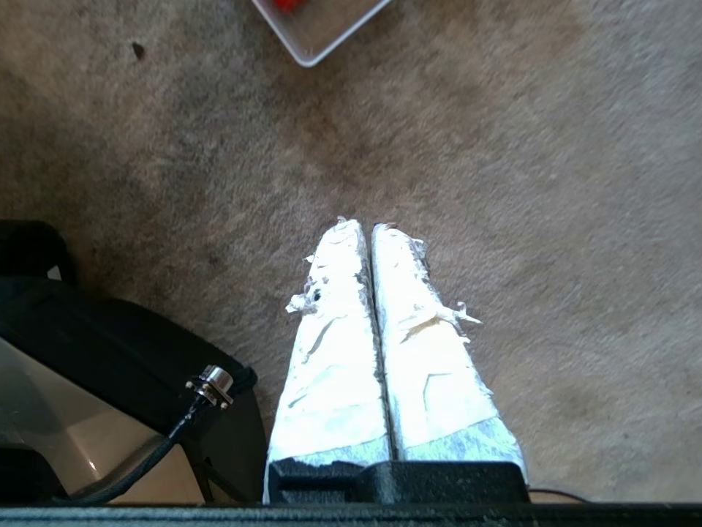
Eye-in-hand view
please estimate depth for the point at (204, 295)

roughly 548mm

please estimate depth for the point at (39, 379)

roughly 296mm

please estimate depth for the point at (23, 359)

roughly 289mm

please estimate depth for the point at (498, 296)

roughly 563mm

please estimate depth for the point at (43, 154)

roughly 484mm

